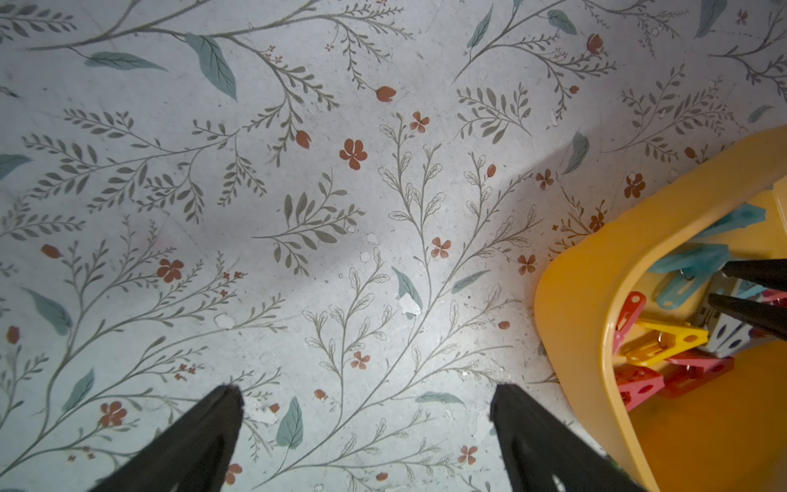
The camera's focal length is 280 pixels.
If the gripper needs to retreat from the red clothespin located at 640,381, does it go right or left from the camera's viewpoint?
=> left
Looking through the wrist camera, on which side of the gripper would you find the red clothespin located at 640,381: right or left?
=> right
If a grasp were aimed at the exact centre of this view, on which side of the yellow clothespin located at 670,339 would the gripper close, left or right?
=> left
